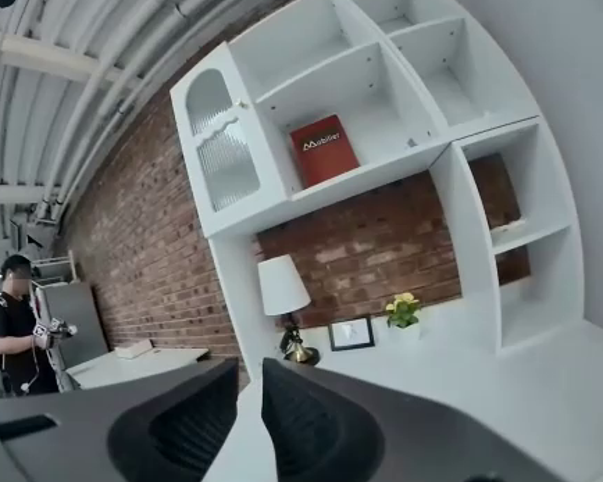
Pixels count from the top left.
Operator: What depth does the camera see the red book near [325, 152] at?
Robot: roughly 67.8 cm
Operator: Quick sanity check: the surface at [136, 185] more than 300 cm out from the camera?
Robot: no
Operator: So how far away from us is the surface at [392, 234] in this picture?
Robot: roughly 76.4 cm
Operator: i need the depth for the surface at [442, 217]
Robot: roughly 71.0 cm
